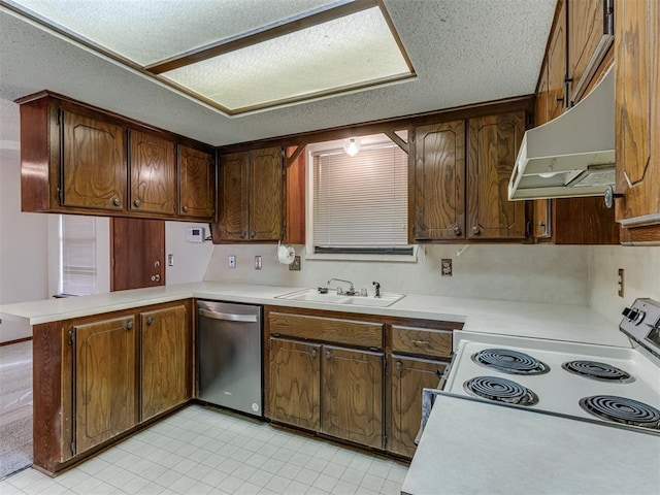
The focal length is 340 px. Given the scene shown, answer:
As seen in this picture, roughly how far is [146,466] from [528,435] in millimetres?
2135

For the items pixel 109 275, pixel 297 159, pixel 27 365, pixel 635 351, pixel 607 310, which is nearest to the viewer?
pixel 635 351

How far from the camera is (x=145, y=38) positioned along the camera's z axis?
152cm

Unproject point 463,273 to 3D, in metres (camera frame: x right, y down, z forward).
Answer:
(0.97, 0.19, 2.47)

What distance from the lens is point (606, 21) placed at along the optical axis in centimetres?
81

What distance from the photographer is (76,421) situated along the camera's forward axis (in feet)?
6.49

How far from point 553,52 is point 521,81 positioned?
0.45 metres

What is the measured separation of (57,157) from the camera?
2.02m

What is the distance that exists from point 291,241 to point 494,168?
162cm

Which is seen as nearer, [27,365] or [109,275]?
[27,365]

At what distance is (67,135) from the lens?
2.07 metres

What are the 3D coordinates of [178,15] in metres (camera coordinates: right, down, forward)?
(-0.61, -0.94, 1.38)

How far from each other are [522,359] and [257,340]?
1.74 m

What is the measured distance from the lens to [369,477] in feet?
6.29

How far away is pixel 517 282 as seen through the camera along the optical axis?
2.33m

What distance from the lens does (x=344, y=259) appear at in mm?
2867

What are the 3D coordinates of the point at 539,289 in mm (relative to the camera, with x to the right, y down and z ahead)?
(1400, 279, 2270)

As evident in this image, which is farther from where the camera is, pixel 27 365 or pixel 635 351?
pixel 27 365

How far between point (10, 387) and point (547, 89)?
15.2ft

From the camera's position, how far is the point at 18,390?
9.89 feet

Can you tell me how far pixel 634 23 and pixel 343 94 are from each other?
1.53 m

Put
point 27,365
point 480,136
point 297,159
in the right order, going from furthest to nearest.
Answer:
point 27,365
point 297,159
point 480,136

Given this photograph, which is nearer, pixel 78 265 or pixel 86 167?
pixel 86 167
